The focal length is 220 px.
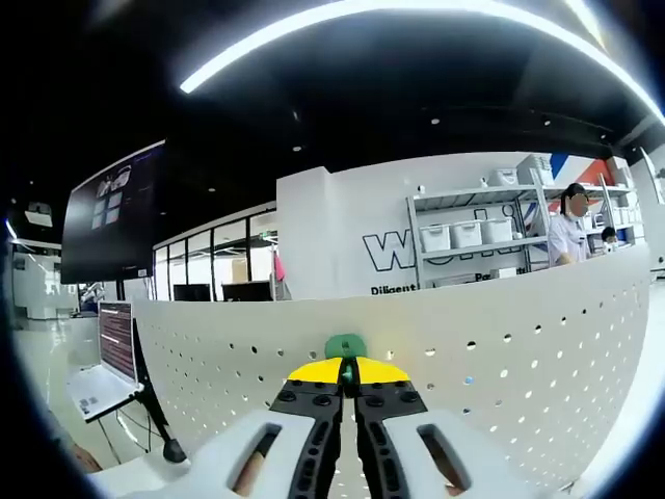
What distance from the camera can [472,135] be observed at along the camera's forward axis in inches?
84.59

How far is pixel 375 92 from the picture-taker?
5.584 ft

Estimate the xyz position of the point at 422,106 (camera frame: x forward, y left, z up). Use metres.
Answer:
(1.839, -0.820, 1.584)

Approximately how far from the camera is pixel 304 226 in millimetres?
2699

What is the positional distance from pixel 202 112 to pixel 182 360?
8.214 feet

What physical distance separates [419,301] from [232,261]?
14.076 ft

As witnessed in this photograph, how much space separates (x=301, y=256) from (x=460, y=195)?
6.399 feet

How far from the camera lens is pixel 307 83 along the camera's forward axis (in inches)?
62.09

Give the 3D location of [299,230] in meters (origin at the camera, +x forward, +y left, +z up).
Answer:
(2.712, 0.566, 0.321)

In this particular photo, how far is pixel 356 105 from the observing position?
188.8cm

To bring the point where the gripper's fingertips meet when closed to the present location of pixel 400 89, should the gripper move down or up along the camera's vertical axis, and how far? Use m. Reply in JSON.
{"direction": "up", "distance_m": 1.678}

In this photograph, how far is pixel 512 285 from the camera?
10.5 centimetres

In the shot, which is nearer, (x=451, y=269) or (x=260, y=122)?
(x=260, y=122)

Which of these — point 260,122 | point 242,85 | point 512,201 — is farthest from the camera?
point 512,201

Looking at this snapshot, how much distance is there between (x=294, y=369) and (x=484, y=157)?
3.190 m

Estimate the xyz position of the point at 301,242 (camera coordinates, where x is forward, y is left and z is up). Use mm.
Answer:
(2683, 532, 162)

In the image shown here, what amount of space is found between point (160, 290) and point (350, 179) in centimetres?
518.2

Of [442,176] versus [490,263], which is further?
[442,176]

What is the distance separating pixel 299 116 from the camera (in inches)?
78.23

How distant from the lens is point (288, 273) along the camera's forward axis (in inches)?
105.38

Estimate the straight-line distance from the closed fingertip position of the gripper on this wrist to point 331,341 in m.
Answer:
0.020

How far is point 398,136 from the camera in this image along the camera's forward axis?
232.5cm

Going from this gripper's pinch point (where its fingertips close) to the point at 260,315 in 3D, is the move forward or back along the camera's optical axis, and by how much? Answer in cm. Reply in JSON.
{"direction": "forward", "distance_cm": 2.2}

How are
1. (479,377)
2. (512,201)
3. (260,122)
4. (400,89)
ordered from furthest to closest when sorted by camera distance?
(512,201) > (260,122) > (400,89) > (479,377)

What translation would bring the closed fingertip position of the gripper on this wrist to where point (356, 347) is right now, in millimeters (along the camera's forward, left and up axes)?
(-6, 4, 1)

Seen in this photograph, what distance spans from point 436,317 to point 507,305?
0.156 ft

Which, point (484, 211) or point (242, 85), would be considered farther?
point (484, 211)
